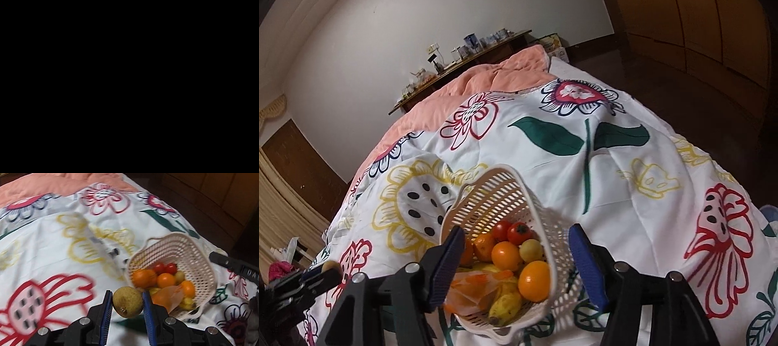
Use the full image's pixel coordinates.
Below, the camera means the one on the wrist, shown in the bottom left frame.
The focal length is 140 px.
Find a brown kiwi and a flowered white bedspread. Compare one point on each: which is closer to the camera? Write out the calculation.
Brown kiwi: at (128, 302), depth ≈ 10.6 cm
Flowered white bedspread: at (37, 252), depth ≈ 20.5 cm
Comparison: 10.6 < 20.5
Closer to the camera: brown kiwi
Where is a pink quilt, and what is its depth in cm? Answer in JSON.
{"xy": [55, 179], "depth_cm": 56.1}
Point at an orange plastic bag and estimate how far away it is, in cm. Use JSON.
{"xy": [170, 295], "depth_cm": 22.4}
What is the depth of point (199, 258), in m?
0.28
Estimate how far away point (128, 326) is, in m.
0.15
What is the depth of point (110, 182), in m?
0.73
